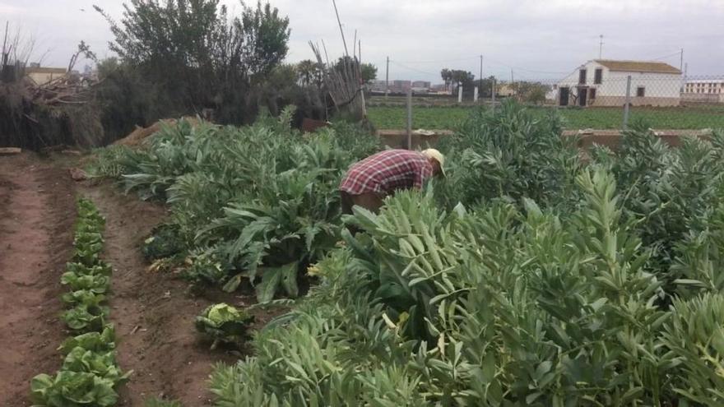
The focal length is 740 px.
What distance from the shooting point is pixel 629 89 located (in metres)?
10.3

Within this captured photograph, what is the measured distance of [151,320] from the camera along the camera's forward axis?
539 centimetres

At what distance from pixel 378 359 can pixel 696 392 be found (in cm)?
81

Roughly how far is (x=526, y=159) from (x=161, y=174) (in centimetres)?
765

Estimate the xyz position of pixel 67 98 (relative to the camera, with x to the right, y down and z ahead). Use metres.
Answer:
(-6.74, -2.41, 16.89)

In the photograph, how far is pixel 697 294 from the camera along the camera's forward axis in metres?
1.99

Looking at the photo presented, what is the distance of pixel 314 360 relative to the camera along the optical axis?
2078 millimetres

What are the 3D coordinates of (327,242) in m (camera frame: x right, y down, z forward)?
(-0.29, 0.32, 6.19)

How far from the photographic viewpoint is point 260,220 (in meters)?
6.18

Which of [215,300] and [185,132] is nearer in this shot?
[215,300]

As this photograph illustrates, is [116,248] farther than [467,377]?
Yes

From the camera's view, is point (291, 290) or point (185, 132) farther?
point (185, 132)

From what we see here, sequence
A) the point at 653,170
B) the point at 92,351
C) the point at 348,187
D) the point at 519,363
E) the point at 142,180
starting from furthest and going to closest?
the point at 142,180
the point at 348,187
the point at 92,351
the point at 653,170
the point at 519,363

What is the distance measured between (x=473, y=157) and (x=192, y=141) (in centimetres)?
739

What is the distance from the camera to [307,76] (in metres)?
16.6

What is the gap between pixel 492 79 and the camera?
11.9m

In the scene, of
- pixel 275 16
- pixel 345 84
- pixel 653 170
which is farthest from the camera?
pixel 275 16

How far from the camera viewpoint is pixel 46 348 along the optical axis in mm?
4781

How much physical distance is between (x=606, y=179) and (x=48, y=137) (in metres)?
16.4

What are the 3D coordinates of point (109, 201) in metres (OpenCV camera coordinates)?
(-3.65, -0.02, 10.71)

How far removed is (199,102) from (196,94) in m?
0.21

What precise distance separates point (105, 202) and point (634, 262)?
32.5 feet

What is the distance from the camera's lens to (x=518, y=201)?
11.8 feet
